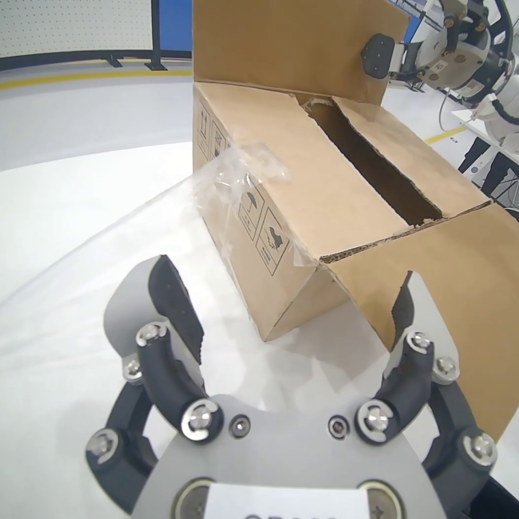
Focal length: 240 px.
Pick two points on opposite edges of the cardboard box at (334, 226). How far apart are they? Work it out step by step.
Physical span ~ 30.4 cm
Edges: (239, 290), (440, 157)
Span in the image = sqrt((440 - 239)**2 + (290 - 157)**2) = 241 px
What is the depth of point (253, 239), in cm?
21.2
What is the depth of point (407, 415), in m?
0.07
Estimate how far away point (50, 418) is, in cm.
17.7
